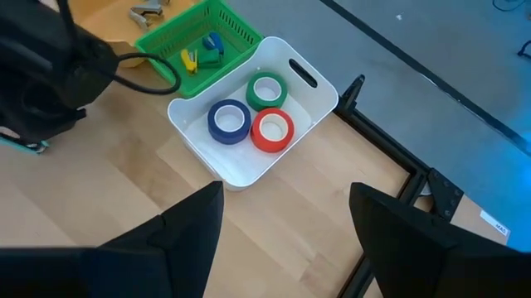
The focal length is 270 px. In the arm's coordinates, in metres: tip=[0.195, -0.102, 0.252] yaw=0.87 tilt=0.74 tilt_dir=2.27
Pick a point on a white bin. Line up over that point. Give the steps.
White bin: at (236, 162)
Spot straight below the gripper: (241, 233)
Offset right in the image ≈ -0.011 m
Offset up in the image ≈ 0.097 m
Image right, in the arm's axes = (cos(yaw), sin(yaw)) = (cos(0.87), sin(0.87)) = (0.645, 0.764)
Image up, in the arm's axes = (-sin(yaw), cos(yaw)) = (-0.764, 0.645)
Move = offset right × image right + offset up × image up = -0.011 × (0.645, 0.764) + 0.097 × (-0.764, 0.645) = (-0.081, 0.054) m
Goal = tip + move = (0.195, -0.102) + (-0.081, 0.054) = (0.114, -0.048) m
Length of the move = √((-0.081)² + 0.054²) = 0.097 m
Already lined up (within 0.02 m)? 0.097 ≥ 0.02, so no
